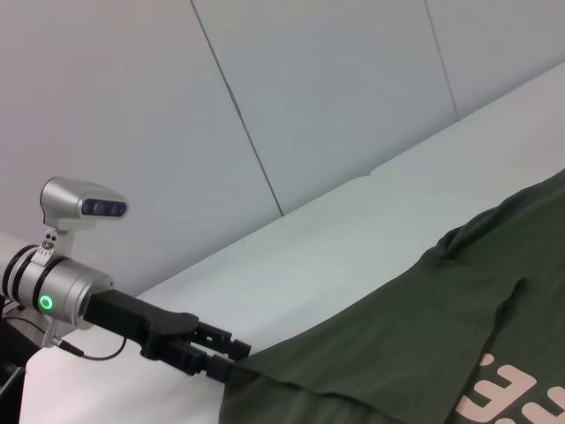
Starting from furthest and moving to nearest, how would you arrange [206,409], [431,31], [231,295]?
[431,31]
[231,295]
[206,409]

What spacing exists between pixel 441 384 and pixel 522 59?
32.02 inches

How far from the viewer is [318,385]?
1.466 feet

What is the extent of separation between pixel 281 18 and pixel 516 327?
602 millimetres

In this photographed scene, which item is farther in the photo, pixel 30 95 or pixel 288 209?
pixel 288 209

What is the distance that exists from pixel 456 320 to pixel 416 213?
0.834 feet

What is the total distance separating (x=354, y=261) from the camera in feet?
2.077

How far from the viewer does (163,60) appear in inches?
31.05

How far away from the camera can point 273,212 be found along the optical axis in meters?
0.902

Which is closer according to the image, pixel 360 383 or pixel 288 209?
pixel 360 383

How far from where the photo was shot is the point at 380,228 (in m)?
0.690

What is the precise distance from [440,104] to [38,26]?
2.171ft

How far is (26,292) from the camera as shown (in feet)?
1.565

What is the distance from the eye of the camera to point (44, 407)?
615 mm

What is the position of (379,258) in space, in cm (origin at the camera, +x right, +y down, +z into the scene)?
(10.6, 5.1, 61.7)

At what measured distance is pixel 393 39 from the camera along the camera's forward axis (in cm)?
91.0

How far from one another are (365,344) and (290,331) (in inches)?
4.03

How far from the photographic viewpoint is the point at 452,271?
51.7 centimetres

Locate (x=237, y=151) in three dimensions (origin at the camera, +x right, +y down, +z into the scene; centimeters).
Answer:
(-8.1, -10.0, 85.8)

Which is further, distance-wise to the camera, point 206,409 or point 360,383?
point 206,409

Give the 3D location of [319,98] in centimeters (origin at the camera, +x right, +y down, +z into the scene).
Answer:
(5.3, -19.1, 88.7)

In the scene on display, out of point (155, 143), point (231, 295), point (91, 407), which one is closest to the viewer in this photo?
point (91, 407)

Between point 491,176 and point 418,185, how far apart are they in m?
0.106
